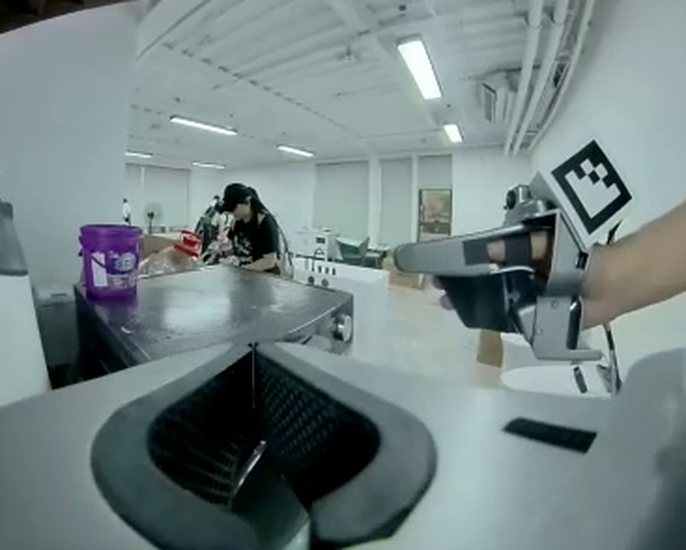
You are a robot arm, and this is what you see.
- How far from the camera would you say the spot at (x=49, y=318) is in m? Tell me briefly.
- Somewhere near 0.76 metres.
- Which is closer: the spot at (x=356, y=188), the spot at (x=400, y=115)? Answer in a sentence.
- The spot at (x=400, y=115) is closer to the camera.
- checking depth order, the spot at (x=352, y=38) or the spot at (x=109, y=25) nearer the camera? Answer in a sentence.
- It looks like the spot at (x=109, y=25) is nearer.
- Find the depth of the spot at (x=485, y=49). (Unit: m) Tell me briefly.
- About 2.23 metres from the camera.
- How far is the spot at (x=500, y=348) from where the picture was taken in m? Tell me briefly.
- 2.72 metres.
